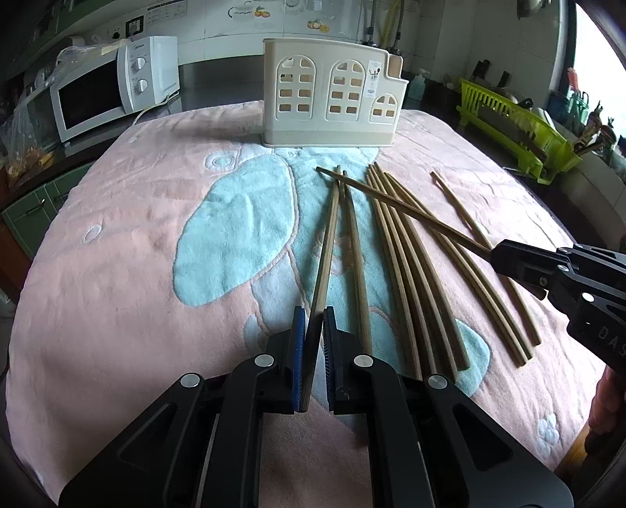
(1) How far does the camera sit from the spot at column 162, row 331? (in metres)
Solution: The spot at column 162, row 331 sits about 0.118 meters away.
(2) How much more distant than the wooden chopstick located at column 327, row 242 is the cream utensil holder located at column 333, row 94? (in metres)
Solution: About 0.070 meters.
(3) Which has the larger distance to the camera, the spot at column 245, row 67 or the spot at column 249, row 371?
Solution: The spot at column 245, row 67 sits farther back.
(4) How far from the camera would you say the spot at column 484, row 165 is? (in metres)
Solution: Its depth is about 0.349 meters.
